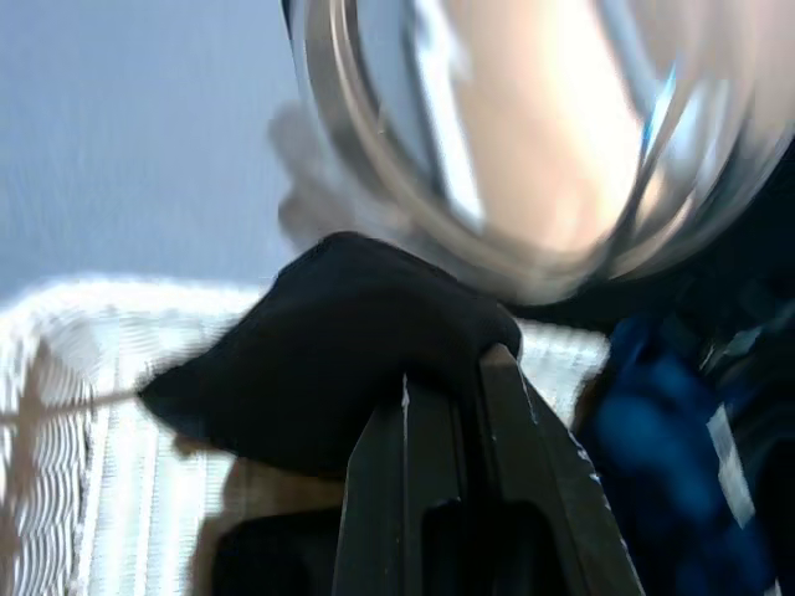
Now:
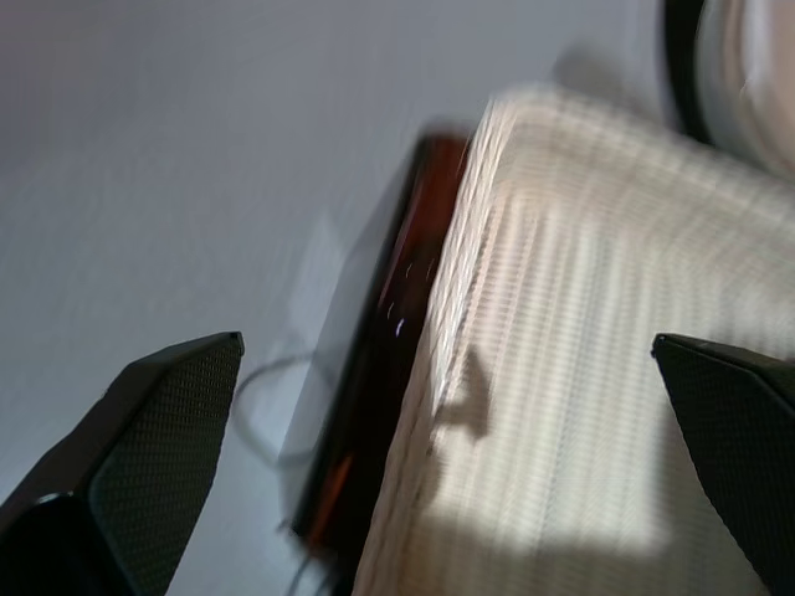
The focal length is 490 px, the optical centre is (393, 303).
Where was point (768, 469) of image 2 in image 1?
on the gripper
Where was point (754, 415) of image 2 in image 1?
on the gripper
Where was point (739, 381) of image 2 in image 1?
on the gripper
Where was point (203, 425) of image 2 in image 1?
on the gripper
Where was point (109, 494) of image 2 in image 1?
on the gripper
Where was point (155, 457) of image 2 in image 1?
on the gripper
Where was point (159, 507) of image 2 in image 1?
on the gripper
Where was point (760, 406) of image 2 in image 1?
on the gripper
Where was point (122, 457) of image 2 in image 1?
on the gripper
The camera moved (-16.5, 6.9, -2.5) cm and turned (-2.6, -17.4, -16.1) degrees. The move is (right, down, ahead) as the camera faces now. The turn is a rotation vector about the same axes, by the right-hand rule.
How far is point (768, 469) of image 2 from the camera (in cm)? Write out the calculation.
In image 1: it moves with the camera, so can't triangulate
Depth by eye ≈ 7.3 cm
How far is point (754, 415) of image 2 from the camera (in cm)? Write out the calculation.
In image 1: it moves with the camera, so can't triangulate
Depth by eye ≈ 7.5 cm
